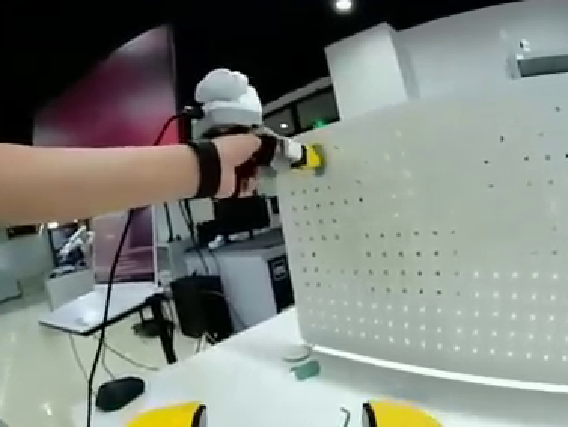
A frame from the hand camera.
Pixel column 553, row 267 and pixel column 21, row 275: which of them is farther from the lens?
pixel column 21, row 275

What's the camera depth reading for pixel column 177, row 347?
about 2482 mm

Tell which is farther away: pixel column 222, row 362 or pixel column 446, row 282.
pixel column 222, row 362

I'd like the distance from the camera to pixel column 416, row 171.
about 372 mm

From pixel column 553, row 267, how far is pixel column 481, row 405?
about 184 mm

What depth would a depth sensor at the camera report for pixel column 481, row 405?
about 277 mm

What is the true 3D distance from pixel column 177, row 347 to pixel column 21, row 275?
about 4203 mm

